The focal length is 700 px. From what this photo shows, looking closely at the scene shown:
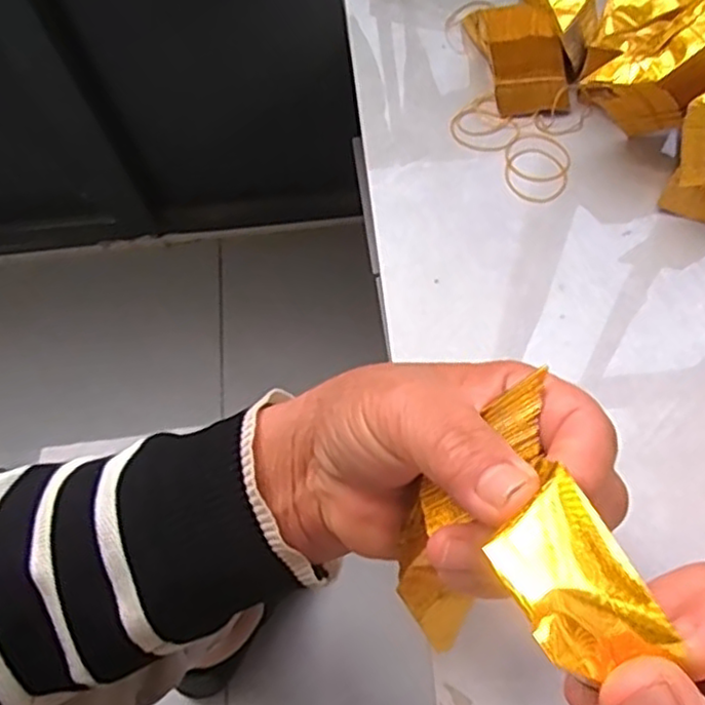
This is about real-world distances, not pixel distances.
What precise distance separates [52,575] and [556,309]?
26.1 centimetres

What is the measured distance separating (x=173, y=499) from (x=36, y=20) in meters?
0.734

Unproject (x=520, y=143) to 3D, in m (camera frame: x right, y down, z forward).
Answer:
(0.105, -0.129, 0.418)

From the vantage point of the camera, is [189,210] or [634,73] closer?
[634,73]

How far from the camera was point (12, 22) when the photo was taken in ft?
2.643

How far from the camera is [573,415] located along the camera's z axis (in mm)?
207

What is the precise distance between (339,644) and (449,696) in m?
0.531

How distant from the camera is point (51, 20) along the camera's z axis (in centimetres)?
80.5

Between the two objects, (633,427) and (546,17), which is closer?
(633,427)

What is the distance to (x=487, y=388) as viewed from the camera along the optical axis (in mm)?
230

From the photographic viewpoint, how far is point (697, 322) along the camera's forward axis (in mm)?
356

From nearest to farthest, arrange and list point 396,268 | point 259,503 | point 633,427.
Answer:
point 259,503, point 633,427, point 396,268

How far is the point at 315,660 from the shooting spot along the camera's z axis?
2.579 feet

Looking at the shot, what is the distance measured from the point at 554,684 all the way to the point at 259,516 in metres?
0.141

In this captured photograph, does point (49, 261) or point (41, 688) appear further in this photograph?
point (49, 261)

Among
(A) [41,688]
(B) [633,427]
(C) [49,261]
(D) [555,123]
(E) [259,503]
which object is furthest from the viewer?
(C) [49,261]

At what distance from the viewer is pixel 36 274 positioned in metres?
1.045

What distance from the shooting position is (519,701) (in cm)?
28.4

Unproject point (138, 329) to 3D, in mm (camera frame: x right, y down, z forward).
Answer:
(-318, -35, 1105)

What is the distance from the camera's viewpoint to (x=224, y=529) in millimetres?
274

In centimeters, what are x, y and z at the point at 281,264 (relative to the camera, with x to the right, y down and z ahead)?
(-10.2, -13.5, 107.8)

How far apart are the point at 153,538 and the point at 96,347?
884mm

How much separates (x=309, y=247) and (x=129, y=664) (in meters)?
0.815
